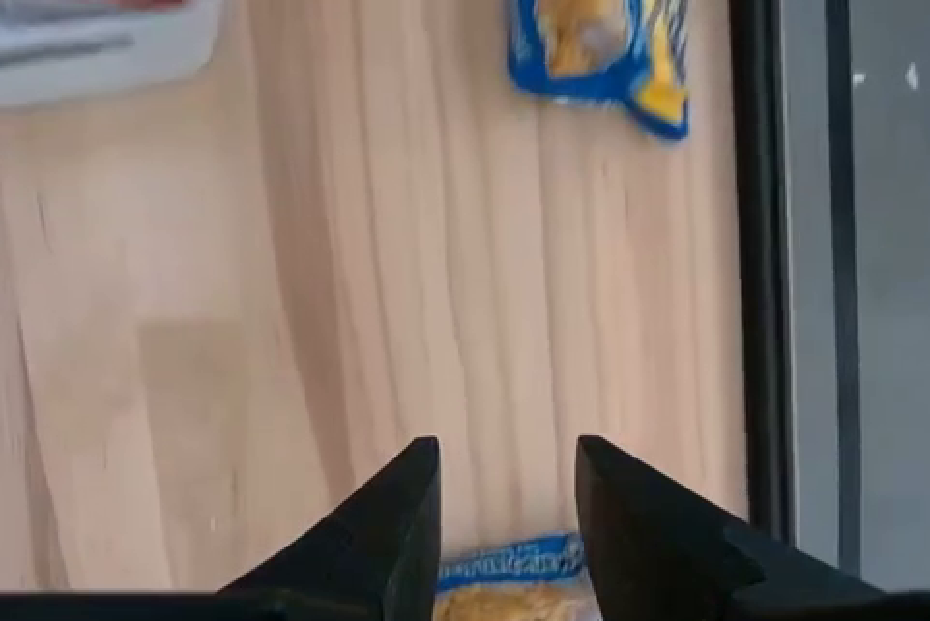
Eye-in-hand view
The along-axis distance from the fingertips to the blue-and-yellow packet at (509, 620) works out to 5.7 inches.
